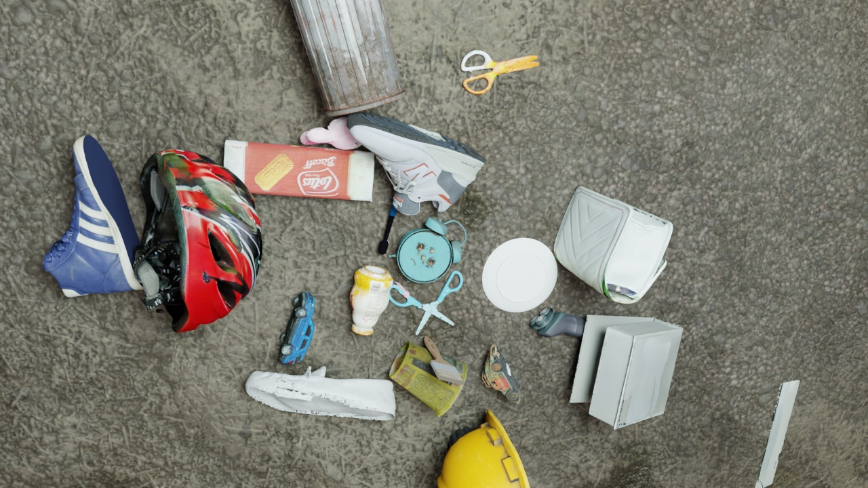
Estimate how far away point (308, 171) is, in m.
0.919
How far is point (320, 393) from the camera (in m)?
0.989
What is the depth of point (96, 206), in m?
0.838
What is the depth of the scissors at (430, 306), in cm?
104.9
